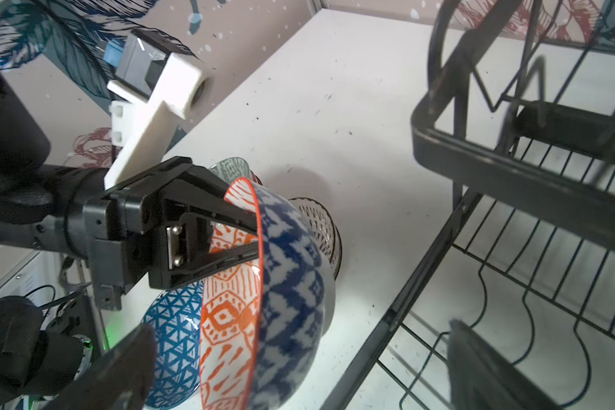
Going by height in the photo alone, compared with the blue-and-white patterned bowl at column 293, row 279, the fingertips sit lower.
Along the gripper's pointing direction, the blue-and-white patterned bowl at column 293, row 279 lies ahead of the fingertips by 2.8 cm.
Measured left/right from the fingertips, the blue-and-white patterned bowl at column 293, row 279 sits 0.4 cm left.
